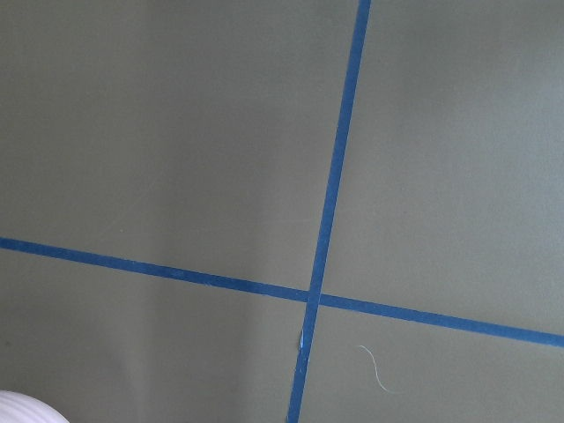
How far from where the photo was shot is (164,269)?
358mm

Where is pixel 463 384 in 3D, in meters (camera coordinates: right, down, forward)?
(0.153, 0.148, 0.346)

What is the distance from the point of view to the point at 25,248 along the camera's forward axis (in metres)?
0.36

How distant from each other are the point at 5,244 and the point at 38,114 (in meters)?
0.12

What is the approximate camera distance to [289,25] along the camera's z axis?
35.2 cm

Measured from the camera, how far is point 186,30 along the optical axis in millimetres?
356

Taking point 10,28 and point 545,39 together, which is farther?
point 10,28

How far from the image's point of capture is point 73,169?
36.2cm

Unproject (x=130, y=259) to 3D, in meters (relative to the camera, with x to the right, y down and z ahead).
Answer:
(-0.134, 0.044, 0.360)

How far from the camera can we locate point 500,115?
1.126ft

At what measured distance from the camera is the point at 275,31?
352 millimetres

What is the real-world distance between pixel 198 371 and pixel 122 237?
5.32 inches

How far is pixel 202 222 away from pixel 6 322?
200 millimetres

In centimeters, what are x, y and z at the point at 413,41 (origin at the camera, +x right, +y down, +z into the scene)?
(11.1, -14.3, 34.6)

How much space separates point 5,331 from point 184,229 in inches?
7.41

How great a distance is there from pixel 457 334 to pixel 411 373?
0.167 feet

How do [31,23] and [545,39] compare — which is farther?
[31,23]

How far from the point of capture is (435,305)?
1.137ft

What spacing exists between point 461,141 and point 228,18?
0.741ft

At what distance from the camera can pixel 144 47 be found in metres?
0.36
